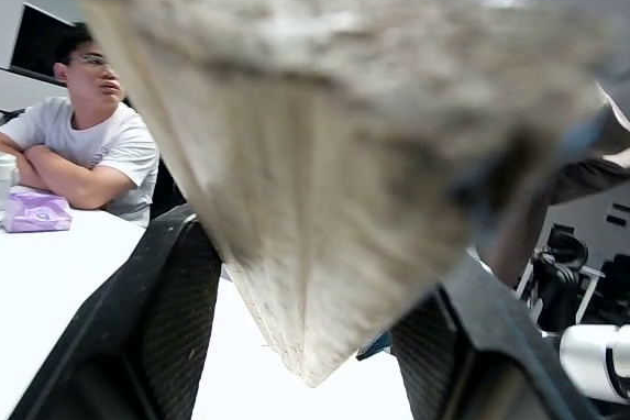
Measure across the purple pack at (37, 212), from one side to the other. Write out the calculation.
Actual size ~ 9.0 cm
Edge pixels: (37, 192), (37, 231)
Size in pixels = 231 - 192 = 39 px
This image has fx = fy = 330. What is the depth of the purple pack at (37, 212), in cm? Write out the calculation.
Depth = focal length * actual size / size in pixels = 330 * 9.0 / 39 = 76.2 cm
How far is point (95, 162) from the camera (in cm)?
104.2
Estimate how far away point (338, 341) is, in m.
0.076
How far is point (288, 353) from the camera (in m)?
0.095
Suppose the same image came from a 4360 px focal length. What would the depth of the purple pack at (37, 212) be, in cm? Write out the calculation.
Depth = focal length * actual size / size in pixels = 4360 * 9.0 / 39 = 1006.2 cm
